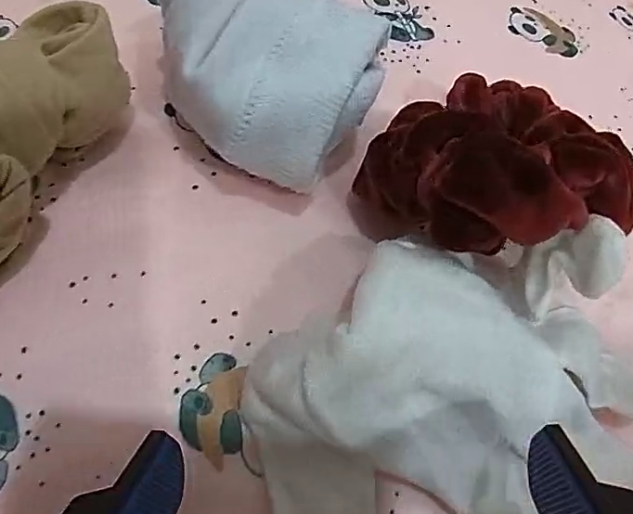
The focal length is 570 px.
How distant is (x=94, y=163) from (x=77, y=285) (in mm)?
37

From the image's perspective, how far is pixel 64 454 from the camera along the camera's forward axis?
0.119 meters

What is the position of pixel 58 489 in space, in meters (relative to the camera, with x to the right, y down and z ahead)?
(-0.061, 0.053, 0.115)

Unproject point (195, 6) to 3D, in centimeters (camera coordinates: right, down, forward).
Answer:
(-3.2, -6.5, 13.6)

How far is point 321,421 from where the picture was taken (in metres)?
0.116

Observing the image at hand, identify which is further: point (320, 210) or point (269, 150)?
point (320, 210)

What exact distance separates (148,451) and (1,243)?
0.064 metres

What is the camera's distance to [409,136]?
0.138 meters

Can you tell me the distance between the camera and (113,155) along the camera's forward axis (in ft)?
0.512

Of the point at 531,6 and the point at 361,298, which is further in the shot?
the point at 531,6

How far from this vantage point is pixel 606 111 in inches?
8.15

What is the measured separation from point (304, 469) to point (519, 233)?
0.234 feet

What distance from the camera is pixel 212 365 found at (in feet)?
0.444

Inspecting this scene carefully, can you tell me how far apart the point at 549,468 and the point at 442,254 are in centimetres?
5.5

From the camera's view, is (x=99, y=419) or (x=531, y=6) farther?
(x=531, y=6)

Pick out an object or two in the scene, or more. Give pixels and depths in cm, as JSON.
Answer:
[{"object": "pale blue rolled sock", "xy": [271, 86], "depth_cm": 13.2}, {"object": "white glove", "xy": [419, 383], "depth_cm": 11.8}, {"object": "dark red scrunchie", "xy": [494, 170], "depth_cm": 11.8}, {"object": "pink panda-print cloth", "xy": [160, 272], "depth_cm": 14.3}]

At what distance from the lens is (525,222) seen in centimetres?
11.7

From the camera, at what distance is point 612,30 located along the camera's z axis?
0.787 ft
